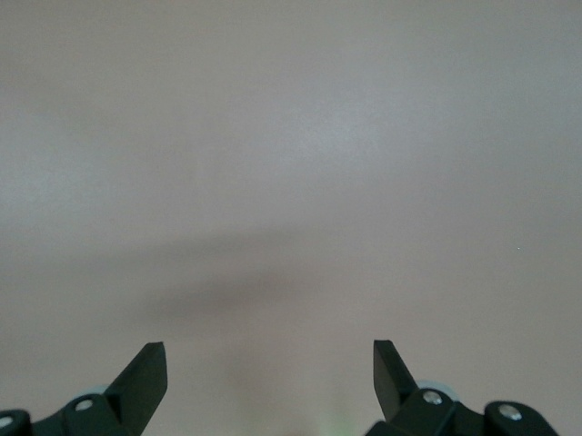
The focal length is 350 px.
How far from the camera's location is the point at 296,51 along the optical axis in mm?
628

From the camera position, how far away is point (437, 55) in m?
0.627

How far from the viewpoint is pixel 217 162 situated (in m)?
0.651

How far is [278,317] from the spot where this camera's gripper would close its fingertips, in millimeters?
537

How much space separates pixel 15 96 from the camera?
63.8 cm

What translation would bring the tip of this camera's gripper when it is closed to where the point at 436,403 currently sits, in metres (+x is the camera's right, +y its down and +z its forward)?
(0.055, -0.003, -0.056)

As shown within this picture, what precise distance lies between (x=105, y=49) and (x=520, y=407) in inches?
29.85

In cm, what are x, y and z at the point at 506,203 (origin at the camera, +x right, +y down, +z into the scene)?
(40.1, -3.1, 65.6)

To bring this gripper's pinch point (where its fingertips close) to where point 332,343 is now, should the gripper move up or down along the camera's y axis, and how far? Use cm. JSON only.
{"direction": "down", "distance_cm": 18.5}

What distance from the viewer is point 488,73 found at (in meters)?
0.630

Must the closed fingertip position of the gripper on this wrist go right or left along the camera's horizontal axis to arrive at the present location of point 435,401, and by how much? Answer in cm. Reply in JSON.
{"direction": "right", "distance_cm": 5.5}

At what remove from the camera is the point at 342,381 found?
0.702 meters

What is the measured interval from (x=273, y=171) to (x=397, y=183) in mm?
232

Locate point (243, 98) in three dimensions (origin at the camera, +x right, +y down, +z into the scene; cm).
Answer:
(-9.1, -22.0, 63.9)

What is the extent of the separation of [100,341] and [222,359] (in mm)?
243

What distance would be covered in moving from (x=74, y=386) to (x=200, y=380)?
0.839 feet

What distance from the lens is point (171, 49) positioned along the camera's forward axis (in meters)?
0.629

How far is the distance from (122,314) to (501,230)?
748 mm

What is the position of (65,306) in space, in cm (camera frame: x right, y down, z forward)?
(-44.7, 17.1, 68.5)

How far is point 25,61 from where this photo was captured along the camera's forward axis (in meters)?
0.632

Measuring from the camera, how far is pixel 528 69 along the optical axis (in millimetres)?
628

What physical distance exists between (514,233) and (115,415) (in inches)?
28.71
